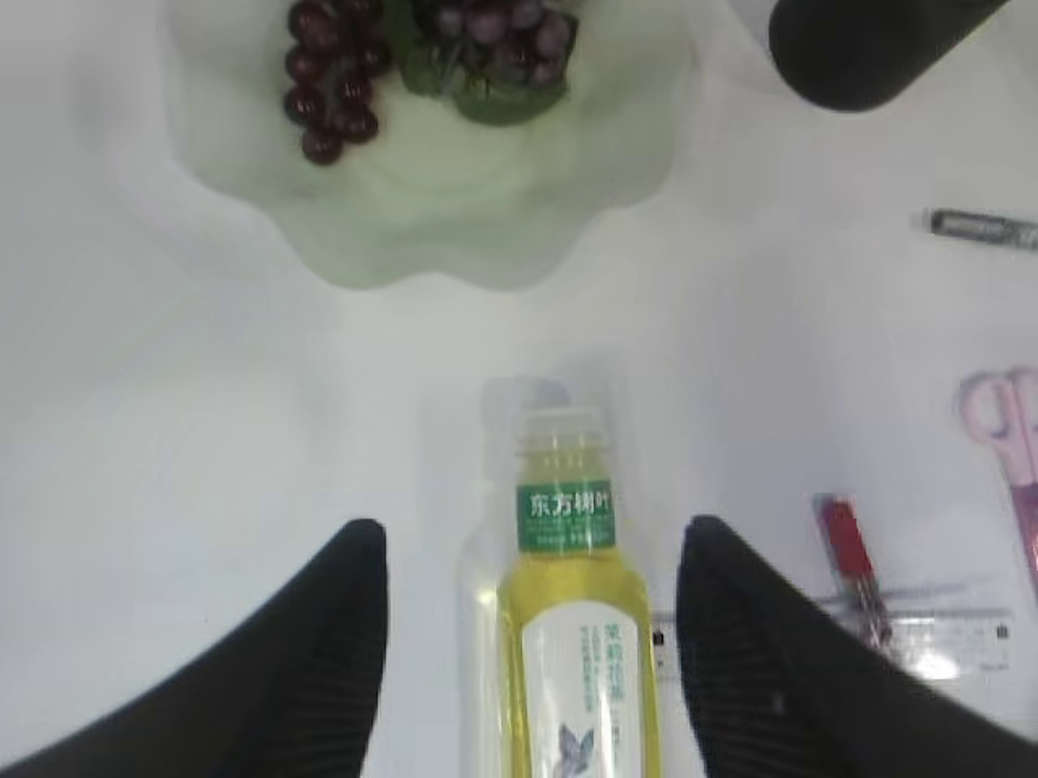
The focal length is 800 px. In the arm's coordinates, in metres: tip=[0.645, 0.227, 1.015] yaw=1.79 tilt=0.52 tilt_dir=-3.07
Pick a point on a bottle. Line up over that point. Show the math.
Bottle: pixel (573, 616)
Where the gripper would land: (482, 510)
Offset right in the picture ≈ 0.033 m
Offset up in the picture ≈ -0.037 m
Picture right, in the arm's axes = (cos(yaw), sin(yaw)) = (cos(1.79), sin(1.79)) = (-0.217, 0.976)
Picture up, in the arm's axes = (-sin(yaw), cos(yaw)) = (-0.976, -0.217)
Move = offset right × picture right + offset up × picture up = 0.033 × (-0.217, 0.976) + (-0.037) × (-0.976, -0.217) = (0.029, 0.040) m
New position = tip + move = (0.645, 0.227) + (0.029, 0.040) = (0.674, 0.267) m
Length of the move = √(0.029² + 0.040²) = 0.049 m
Lined up before moving (within 0.02 m)? 0.049 ≥ 0.02, so no
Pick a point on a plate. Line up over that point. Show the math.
Plate: pixel (428, 227)
Where the gripper would land: (482, 510)
Offset right in the picture ≈ -0.028 m
Offset up in the picture ≈ 0.133 m
Picture right, in the arm's axes = (cos(yaw), sin(yaw)) = (cos(1.79), sin(1.79)) = (-0.217, 0.976)
Picture up, in the arm's axes = (-sin(yaw), cos(yaw)) = (-0.976, -0.217)
Move = offset right × picture right + offset up × picture up = -0.028 × (-0.217, 0.976) + 0.133 × (-0.976, -0.217) = (-0.124, -0.056) m
New position = tip + move = (0.645, 0.227) + (-0.124, -0.056) = (0.521, 0.171) m
Length of the move = √((-0.124)² + (-0.056)²) = 0.136 m
Lined up before moving (within 0.02 m)? 0.136 ≥ 0.02, so no
